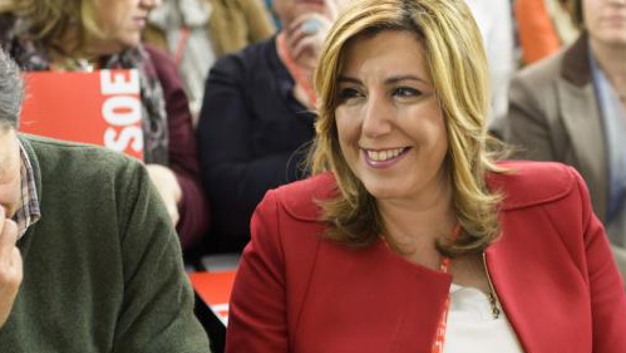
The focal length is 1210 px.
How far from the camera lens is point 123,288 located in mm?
1866

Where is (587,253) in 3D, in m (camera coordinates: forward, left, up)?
(2.06, -0.47, -0.13)

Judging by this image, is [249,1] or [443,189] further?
[249,1]

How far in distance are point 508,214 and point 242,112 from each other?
136 cm

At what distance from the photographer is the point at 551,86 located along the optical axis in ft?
11.4

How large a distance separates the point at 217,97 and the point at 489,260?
1.48 m

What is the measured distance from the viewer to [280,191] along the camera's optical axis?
6.81 ft

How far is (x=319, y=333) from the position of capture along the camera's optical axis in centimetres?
197

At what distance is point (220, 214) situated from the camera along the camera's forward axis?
3.17m

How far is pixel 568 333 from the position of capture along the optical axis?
6.51ft

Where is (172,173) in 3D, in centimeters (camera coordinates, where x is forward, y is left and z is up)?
(305, 35, 1)

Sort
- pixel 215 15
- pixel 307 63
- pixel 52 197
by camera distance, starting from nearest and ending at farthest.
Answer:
pixel 52 197 < pixel 307 63 < pixel 215 15

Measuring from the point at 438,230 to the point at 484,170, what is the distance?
0.13m

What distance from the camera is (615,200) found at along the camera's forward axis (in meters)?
3.39

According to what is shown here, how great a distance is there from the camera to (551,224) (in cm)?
205

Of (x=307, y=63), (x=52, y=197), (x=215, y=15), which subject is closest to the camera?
(x=52, y=197)

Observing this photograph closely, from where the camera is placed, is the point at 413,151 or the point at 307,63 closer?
the point at 413,151

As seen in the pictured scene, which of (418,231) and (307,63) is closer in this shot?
(418,231)

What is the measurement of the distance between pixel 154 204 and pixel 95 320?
8.0 inches

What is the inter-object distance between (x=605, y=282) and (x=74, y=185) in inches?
35.3

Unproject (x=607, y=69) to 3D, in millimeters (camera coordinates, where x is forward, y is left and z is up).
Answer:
(3630, -889, 323)

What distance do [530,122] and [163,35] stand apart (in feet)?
4.76

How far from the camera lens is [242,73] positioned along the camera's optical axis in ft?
11.0
